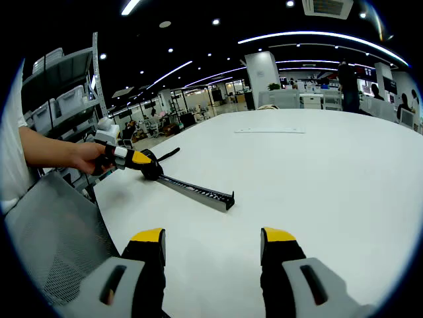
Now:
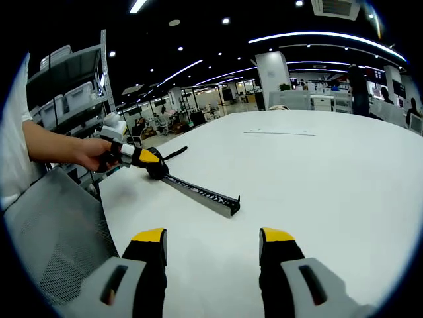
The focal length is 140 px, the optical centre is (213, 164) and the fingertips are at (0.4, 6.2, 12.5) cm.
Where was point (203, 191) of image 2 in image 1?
[198, 189]
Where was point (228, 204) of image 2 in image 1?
[223, 199]
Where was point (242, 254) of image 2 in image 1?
[242, 253]
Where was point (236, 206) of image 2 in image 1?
[231, 201]
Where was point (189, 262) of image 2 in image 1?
[188, 261]
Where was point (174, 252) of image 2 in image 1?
[173, 251]
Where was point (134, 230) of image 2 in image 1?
[132, 230]
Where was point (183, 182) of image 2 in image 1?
[178, 181]
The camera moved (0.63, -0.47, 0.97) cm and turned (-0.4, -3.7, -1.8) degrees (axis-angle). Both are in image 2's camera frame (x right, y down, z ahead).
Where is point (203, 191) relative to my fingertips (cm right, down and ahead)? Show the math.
Same point in image 1: (198, 189)
Lens distortion: small
With the camera's turn undone = (198, 189) rotated by (0.4, 3.7, 1.8) degrees = (206, 188)
Shift in x = 206 − 203 = 3 px, too small to triangulate
Estimated depth ≈ 26.1 cm
Right of the camera = (x − centre x) × depth / focal length = (203 − 213) × 26.1 / 140 = -1.9 cm
Down from the camera = (y − centre y) × depth / focal length = (191 − 164) × 26.1 / 140 = 5.0 cm
Offset = (right, down, depth) − fingertips = (-1.9, 5.0, 26.1) − (0.4, 6.2, 12.5) = (-2.3, -1.2, 13.6) cm
Between the fingers? no
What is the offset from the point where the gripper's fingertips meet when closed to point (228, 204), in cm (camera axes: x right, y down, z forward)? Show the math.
Same point in image 1: (223, 199)
Lens distortion: small
With the camera's turn undone = (223, 199) rotated by (0.4, 3.7, 1.8) degrees = (231, 199)
Shift in y = 199 − 204 = -5 px, too small to triangulate
Estimated depth ≈ 20.8 cm
Right of the camera = (x − centre x) × depth / focal length = (228 − 213) × 20.8 / 140 = 2.2 cm
Down from the camera = (y − centre y) × depth / focal length = (204 − 164) × 20.8 / 140 = 5.9 cm
Offset = (right, down, depth) − fingertips = (2.2, 5.9, 20.8) − (0.4, 6.2, 12.5) = (1.8, -0.3, 8.3) cm
Between the fingers? no
